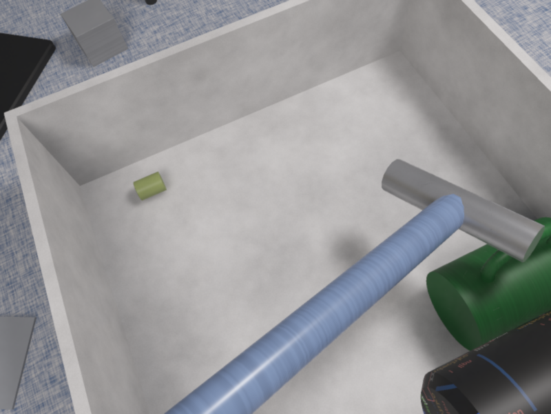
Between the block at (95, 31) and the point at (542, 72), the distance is 45.6 cm.
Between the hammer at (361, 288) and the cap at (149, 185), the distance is 27.4 cm.
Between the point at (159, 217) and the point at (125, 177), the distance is 6.3 cm.
